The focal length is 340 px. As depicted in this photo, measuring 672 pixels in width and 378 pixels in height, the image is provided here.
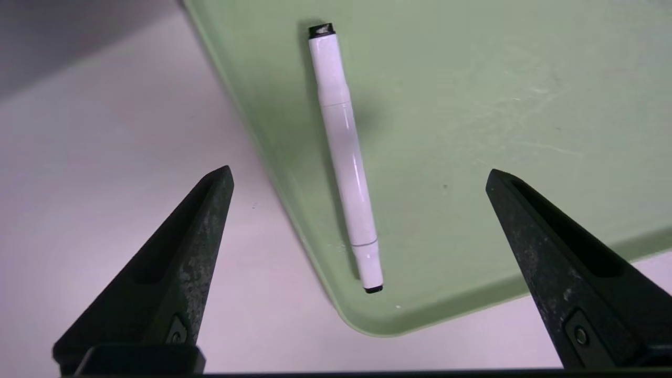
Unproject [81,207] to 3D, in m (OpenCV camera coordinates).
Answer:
(-0.154, 0.010, 0.203)

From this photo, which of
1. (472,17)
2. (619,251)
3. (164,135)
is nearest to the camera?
(472,17)

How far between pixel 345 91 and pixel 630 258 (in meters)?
0.21

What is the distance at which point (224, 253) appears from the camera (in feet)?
0.71

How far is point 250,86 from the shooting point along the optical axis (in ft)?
0.58

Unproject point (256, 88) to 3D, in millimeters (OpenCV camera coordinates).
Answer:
(-41, -54, 178)

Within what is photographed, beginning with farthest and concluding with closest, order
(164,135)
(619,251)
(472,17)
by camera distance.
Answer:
(619,251)
(164,135)
(472,17)

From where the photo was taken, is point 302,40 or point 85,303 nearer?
point 302,40

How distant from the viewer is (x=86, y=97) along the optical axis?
0.18 m

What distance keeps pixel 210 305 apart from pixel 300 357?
76 mm

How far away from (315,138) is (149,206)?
0.359ft

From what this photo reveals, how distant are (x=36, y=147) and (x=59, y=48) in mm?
59

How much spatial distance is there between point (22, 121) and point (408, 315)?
0.26 metres

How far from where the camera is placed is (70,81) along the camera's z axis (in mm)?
177

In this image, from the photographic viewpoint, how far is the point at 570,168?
0.643ft

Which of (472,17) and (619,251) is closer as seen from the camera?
(472,17)

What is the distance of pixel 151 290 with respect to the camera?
0.237ft

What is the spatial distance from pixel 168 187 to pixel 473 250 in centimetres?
19.2

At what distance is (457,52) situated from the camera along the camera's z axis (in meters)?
0.17

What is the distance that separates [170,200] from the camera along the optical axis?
0.663ft

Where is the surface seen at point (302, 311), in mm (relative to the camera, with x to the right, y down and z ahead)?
(-23, 83, 233)

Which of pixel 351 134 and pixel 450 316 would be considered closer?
pixel 351 134

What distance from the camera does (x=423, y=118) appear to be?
185 mm
